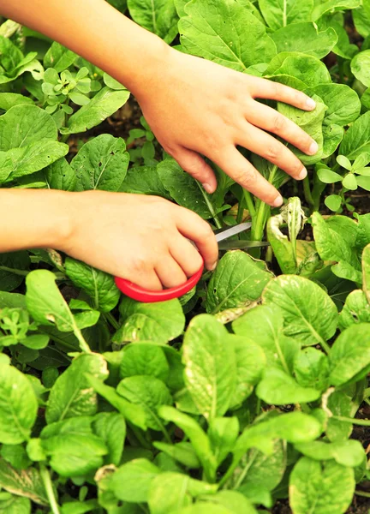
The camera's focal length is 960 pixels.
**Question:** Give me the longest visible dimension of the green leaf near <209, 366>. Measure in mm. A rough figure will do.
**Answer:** 87mm

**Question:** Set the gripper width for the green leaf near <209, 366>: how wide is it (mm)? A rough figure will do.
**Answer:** 42mm

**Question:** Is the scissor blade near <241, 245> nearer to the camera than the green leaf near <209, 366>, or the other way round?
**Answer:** the green leaf

